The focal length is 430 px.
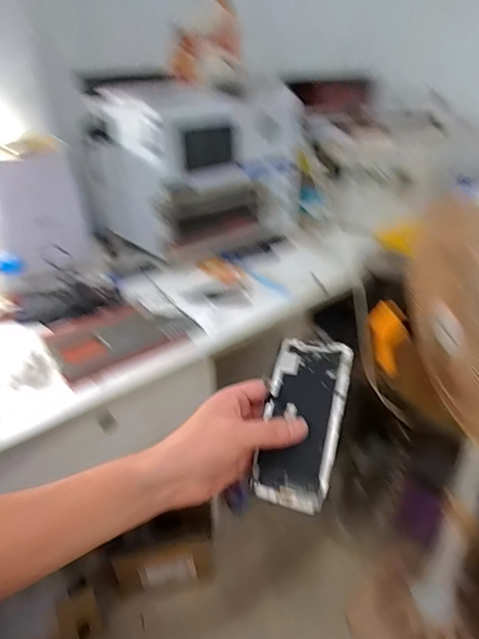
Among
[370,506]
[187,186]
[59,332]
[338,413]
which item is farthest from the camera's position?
[370,506]

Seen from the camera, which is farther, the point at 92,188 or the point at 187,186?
the point at 92,188

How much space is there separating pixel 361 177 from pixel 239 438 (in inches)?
33.70

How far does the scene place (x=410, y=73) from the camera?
1.08 meters

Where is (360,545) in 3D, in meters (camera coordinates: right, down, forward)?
(0.302, 0.563, 1.074)

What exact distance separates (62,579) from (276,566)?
1.735 ft

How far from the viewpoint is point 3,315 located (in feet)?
2.57

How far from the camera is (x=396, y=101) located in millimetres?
1081

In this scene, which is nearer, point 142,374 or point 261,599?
point 142,374

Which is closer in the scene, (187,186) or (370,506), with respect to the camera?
(187,186)

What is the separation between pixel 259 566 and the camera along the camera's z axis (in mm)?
1124

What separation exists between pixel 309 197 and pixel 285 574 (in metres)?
0.94

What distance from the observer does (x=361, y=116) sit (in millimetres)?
1145

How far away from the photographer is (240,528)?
3.890 feet

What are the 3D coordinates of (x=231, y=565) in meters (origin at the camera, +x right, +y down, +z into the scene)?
(-0.020, 0.646, 1.134)

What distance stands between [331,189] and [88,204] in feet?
1.91

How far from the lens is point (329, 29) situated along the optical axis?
3.322 ft

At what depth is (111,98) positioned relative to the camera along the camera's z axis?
0.80 metres

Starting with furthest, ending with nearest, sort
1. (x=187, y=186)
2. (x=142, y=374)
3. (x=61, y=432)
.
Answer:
(x=187, y=186) > (x=142, y=374) > (x=61, y=432)

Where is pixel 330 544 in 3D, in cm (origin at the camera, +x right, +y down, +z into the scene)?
(23.3, 57.6, 110.6)

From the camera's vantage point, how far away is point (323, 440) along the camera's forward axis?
1.189 feet

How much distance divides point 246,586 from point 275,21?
135.0 centimetres

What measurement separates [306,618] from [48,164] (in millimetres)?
1161
